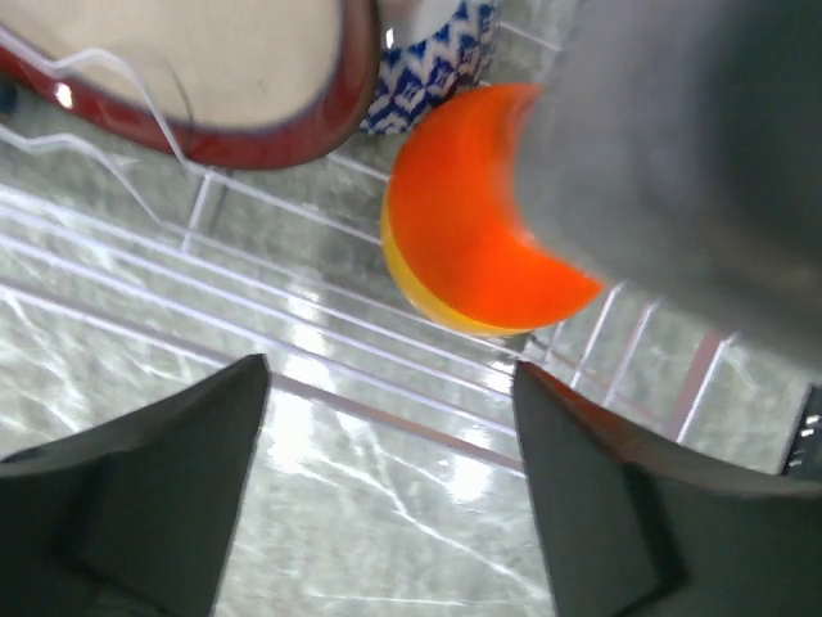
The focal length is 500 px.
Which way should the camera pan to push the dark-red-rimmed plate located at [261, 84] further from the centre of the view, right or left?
right
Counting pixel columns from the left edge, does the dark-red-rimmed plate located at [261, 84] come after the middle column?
no
